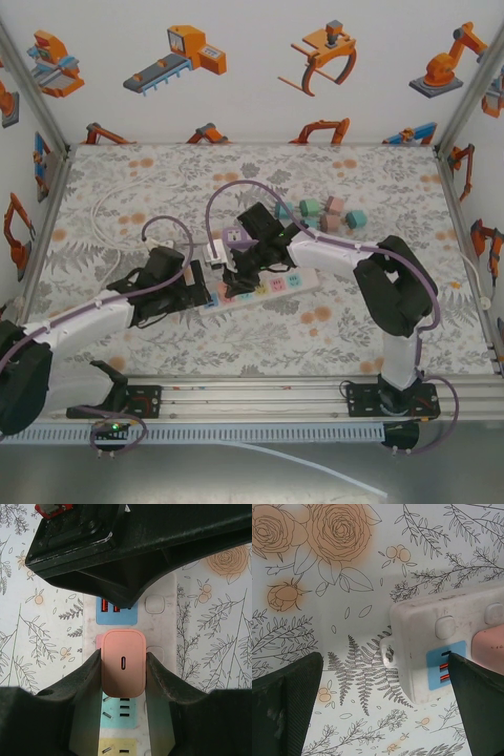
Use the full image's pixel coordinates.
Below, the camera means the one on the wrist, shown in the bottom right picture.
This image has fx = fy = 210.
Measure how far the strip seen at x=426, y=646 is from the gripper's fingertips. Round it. About 3 centimeters
